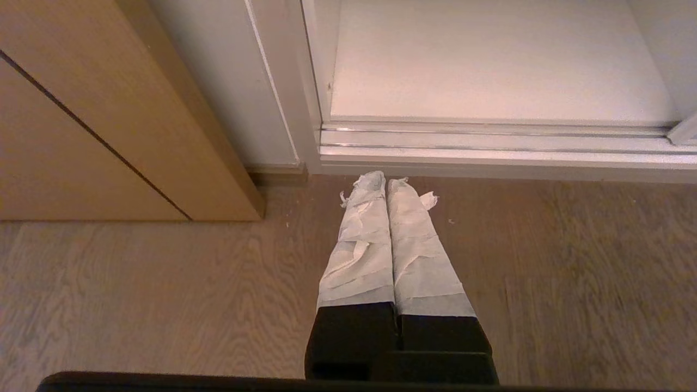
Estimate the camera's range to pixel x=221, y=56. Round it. 50cm
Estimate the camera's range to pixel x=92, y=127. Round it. 46cm
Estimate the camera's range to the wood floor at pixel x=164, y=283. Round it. 72cm
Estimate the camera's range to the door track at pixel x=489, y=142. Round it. 76cm
